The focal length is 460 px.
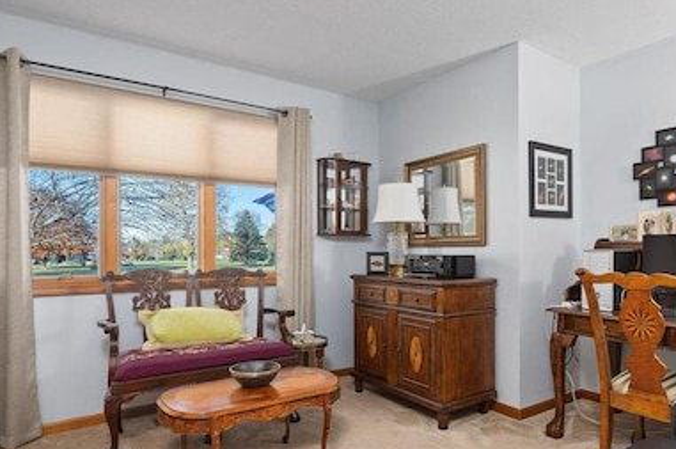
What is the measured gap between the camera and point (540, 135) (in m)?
3.29

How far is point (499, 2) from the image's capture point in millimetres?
2702

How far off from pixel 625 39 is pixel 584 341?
2190 millimetres

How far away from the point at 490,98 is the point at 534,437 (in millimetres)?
2353

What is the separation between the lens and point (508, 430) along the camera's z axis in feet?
9.28

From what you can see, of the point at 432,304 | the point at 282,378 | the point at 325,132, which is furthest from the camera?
the point at 325,132

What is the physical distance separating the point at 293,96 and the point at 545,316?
2.76 metres

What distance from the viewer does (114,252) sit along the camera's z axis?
11.3ft

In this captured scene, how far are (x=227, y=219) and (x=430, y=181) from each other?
1.70 m

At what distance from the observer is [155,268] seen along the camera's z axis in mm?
3522

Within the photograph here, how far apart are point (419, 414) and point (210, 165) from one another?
8.00ft

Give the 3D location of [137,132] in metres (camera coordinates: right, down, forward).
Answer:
(-1.39, -0.64, 3.49)

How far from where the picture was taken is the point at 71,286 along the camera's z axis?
325 cm

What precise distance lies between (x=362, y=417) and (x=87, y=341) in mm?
1930

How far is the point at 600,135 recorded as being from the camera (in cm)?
340

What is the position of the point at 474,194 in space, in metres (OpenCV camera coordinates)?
(1.06, -0.22, 3.48)

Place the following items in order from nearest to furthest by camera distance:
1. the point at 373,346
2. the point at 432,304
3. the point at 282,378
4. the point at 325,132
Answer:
1. the point at 282,378
2. the point at 432,304
3. the point at 373,346
4. the point at 325,132

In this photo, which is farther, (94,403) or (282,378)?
(94,403)

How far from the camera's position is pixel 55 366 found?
3161 mm

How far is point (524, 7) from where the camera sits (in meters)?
2.75

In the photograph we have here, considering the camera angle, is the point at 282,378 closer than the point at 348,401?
Yes

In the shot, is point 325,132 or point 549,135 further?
point 325,132

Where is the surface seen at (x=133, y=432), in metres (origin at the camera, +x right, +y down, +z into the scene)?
(-1.29, 1.34, 3.06)
